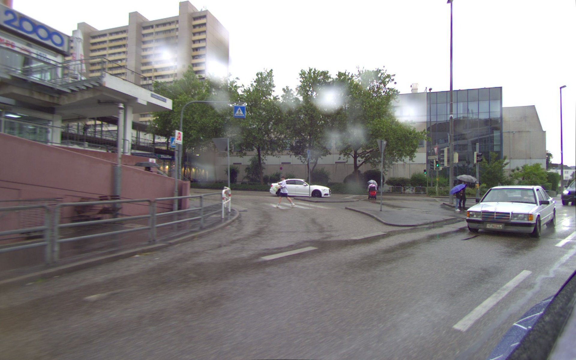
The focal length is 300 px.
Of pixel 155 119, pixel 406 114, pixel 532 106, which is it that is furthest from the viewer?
pixel 532 106

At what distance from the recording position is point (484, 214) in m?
8.57

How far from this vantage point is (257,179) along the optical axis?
162 feet

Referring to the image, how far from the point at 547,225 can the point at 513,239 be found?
2031 mm

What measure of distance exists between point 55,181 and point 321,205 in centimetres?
1186

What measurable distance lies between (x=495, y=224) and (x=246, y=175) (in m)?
43.4

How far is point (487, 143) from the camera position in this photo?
43.1 meters

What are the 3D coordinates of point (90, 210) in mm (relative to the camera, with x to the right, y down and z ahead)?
(-6068, 1017, 9349)

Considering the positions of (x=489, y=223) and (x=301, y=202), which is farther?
(x=301, y=202)

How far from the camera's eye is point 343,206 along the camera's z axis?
15.5m

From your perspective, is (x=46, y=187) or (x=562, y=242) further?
(x=46, y=187)

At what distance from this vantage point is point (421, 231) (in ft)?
29.5

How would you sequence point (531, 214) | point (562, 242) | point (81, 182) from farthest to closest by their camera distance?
point (81, 182)
point (531, 214)
point (562, 242)

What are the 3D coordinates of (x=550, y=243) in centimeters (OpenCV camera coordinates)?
(629, 151, 704)

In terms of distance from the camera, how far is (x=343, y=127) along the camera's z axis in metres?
33.6

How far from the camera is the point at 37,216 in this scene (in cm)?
794

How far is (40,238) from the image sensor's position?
24.9 ft

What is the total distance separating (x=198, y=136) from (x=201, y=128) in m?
5.43

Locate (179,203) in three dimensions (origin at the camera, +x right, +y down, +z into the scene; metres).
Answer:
(-4.62, 1.14, 13.21)

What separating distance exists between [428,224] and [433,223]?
0.50 metres

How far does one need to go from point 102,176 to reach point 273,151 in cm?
3500

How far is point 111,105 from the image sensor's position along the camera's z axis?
16.4 metres

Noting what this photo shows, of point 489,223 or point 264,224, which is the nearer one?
point 489,223
